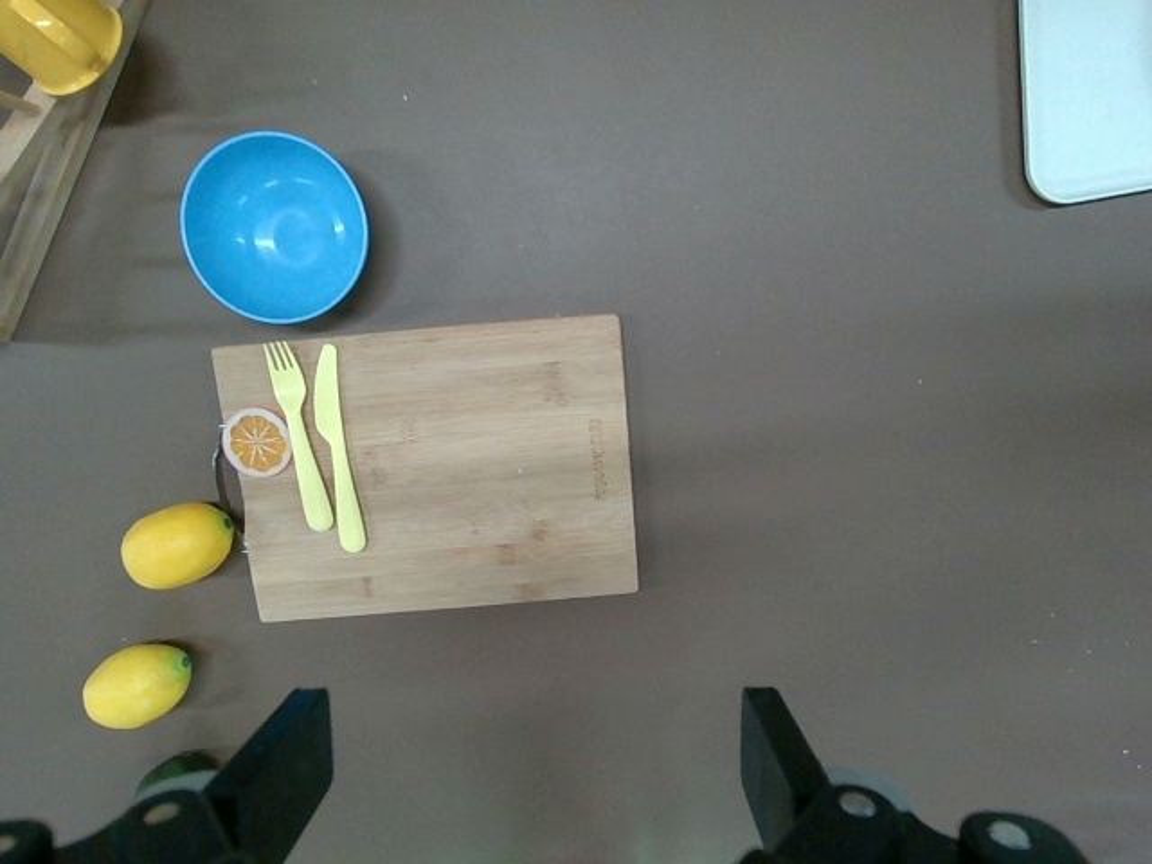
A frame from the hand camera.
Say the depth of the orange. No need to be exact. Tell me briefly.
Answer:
About 22 inches from the camera.
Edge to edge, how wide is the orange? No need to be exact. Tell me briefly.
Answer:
2 inches, roughly.
